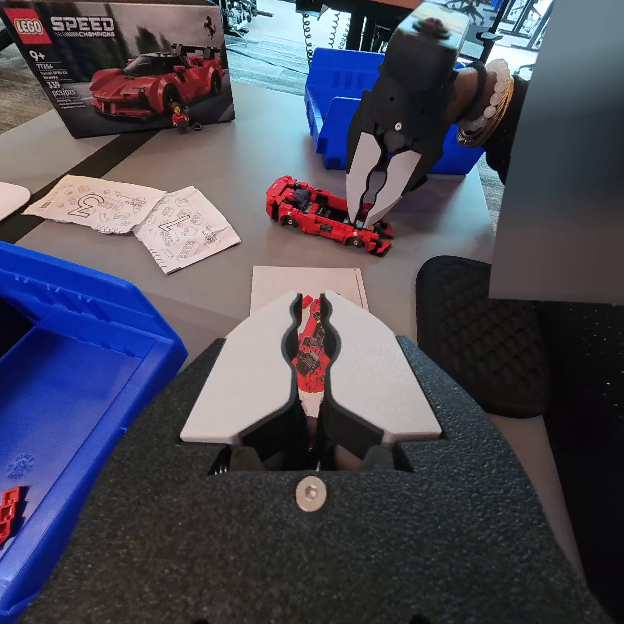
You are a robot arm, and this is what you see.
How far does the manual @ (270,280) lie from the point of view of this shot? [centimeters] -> 29.5
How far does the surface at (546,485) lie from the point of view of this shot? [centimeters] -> 20.8
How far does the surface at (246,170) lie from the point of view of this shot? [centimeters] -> 41.4
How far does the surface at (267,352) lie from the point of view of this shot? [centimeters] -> 8.9
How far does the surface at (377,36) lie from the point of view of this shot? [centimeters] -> 146.3
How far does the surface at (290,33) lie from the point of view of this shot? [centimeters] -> 340.5
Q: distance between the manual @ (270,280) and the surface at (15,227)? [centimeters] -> 29.9
